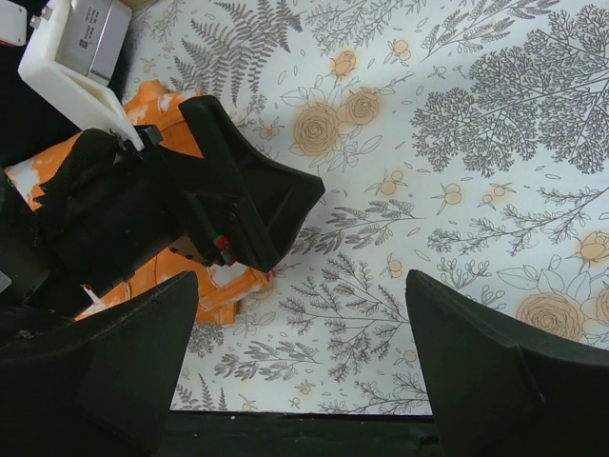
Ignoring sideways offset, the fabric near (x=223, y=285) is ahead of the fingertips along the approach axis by 8 cm.
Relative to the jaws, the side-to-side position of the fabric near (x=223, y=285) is 6 cm to the left.
